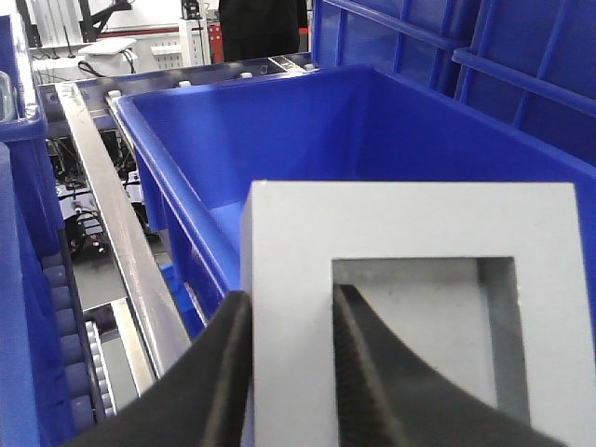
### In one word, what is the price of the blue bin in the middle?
Unknown

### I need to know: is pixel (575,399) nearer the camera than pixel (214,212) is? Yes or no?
Yes

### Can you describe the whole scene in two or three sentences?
A light grey object with rounded edges fills the lower right foreground, with blurry dark shapes in front of it. Behind it is a deep blue open bin, with more blue surfaces at the left and upper right. Metal rails and dark machine-like parts run along the left side and into the background.

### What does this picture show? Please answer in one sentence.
A close-up view shows a pale grey, smooth-edged object in front of an open blue bin, with metal rails and other blue surfaces around it.

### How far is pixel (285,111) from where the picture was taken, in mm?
About 585 mm

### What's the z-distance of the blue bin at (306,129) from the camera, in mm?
About 617 mm

